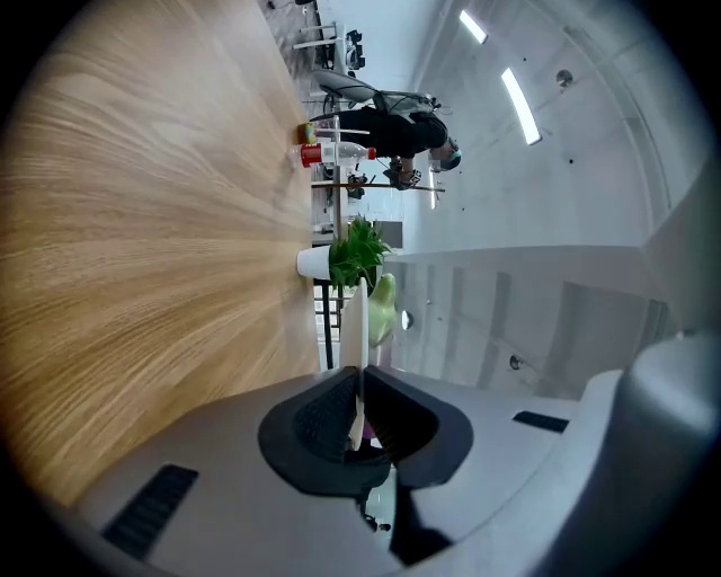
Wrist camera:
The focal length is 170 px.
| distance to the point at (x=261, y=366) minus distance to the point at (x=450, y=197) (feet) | -13.0 |
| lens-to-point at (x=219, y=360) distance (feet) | 0.5 |
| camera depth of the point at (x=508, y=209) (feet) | 7.6 |
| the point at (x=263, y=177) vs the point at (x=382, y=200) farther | point at (x=382, y=200) |
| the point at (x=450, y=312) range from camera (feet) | 14.5 |
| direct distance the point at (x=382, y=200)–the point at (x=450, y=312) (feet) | 12.8 |
